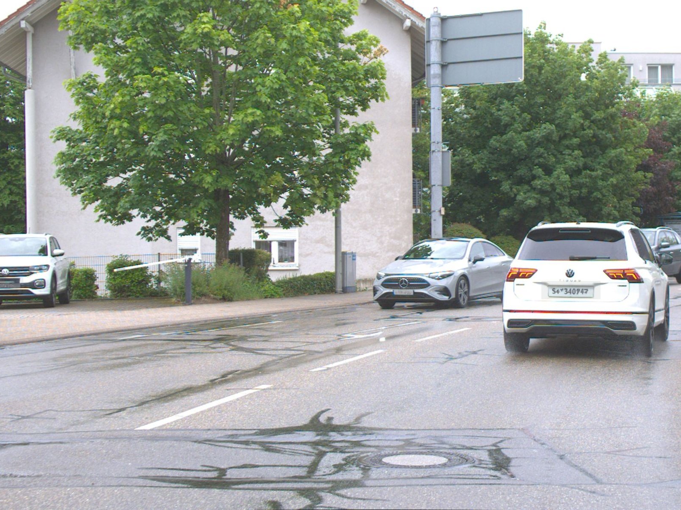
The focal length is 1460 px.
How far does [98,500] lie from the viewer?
26.9 ft

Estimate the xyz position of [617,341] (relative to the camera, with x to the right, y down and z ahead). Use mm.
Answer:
(3327, 1034, 17476)

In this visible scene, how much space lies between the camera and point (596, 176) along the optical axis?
165 feet

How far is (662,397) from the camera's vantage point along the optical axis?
13.9m

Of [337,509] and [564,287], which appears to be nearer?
[337,509]

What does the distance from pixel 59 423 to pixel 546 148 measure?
3997 centimetres

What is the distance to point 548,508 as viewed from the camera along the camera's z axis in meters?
8.26

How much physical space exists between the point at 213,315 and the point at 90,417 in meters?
14.9

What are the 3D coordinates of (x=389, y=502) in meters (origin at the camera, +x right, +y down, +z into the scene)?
(0.28, 1.40, 8.30)

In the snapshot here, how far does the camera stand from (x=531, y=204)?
161 feet

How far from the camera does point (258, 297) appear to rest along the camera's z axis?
106 ft

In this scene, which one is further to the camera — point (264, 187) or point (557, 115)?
point (557, 115)

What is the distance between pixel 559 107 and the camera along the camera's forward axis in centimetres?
5054

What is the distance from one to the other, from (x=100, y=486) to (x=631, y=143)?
45237 mm

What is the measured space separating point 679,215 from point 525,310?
46.9 m

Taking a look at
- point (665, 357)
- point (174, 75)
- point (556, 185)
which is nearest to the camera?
point (665, 357)

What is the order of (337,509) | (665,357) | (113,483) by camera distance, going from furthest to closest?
(665,357) → (113,483) → (337,509)

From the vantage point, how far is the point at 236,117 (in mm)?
33668

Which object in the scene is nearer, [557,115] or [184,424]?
[184,424]

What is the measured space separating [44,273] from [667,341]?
14308 mm

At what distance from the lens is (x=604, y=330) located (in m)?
16.8

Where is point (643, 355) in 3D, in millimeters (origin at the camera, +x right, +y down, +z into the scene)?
(3465, 1150, 16625)

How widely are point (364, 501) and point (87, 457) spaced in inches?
94.4
